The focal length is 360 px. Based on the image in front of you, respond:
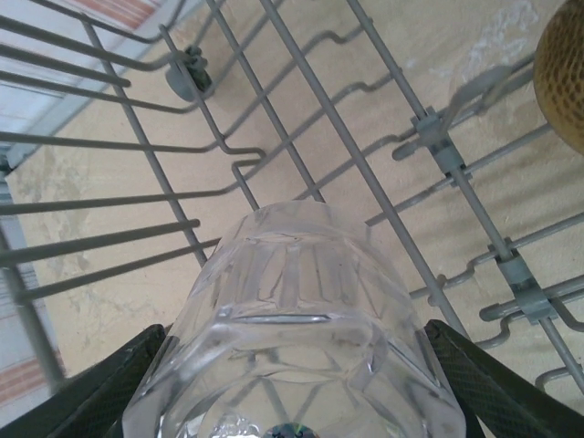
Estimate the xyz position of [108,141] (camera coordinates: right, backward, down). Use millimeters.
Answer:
(-160, -313, -66)

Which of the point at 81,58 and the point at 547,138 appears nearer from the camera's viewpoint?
the point at 547,138

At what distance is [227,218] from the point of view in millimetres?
269

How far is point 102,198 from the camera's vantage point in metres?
0.334

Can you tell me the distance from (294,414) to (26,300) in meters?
0.088

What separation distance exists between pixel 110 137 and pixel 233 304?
301 millimetres

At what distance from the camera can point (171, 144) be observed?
289 mm

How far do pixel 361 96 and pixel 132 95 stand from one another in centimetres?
20.2

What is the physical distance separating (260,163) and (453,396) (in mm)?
197

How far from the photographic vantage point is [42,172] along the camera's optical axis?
37.6 centimetres

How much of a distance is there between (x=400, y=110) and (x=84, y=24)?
0.181m

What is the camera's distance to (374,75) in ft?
0.681

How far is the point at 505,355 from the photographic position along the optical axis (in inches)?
7.57

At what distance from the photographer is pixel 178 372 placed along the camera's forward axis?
7.2 cm

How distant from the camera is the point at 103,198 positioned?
333 millimetres

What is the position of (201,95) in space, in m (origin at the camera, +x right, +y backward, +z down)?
(-0.059, -0.239, -0.082)

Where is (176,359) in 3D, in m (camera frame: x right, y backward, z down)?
(-0.023, -0.073, 0.030)

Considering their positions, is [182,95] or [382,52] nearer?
[382,52]

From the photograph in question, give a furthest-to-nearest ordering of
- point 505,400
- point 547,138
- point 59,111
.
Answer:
point 59,111 > point 547,138 > point 505,400

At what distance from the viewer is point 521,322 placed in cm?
18.7

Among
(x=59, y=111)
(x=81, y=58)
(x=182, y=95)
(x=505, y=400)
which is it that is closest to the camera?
(x=505, y=400)

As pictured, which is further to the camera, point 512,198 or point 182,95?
point 182,95

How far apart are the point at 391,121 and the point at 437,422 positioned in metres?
0.169
